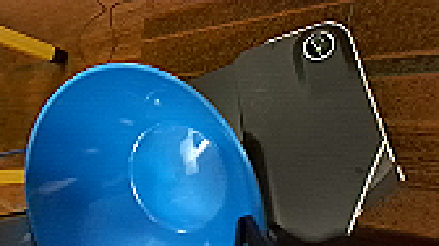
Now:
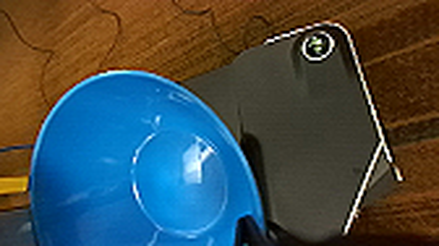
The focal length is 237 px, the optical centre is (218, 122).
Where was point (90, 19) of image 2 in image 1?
out of view
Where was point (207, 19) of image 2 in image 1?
out of view
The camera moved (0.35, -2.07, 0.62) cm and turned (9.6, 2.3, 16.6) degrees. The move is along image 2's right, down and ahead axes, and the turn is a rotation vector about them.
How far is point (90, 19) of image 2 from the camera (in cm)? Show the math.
Match in image 1: out of view, so can't triangulate
Depth by eye ≈ 99.1 cm
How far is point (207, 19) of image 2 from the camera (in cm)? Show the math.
Match in image 1: out of view, so can't triangulate
Depth by eye ≈ 81.5 cm
